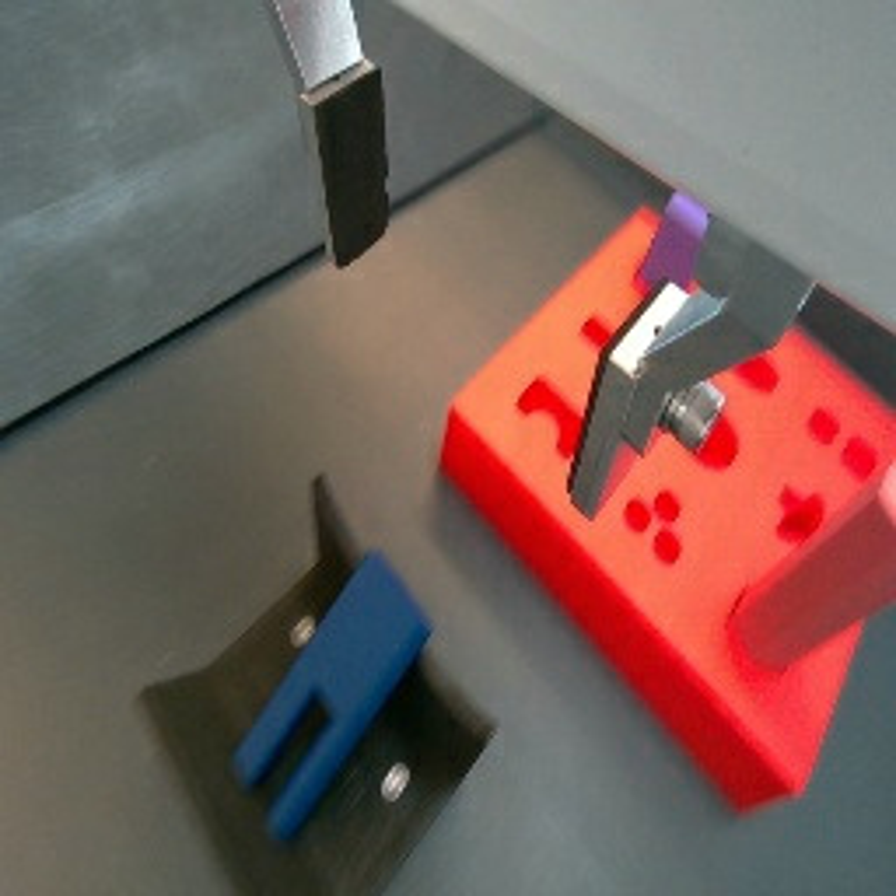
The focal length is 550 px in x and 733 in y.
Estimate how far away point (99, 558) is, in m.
0.305
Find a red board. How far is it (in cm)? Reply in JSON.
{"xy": [659, 572], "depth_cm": 29.4}
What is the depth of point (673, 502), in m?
0.319
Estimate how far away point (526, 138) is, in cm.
54.7
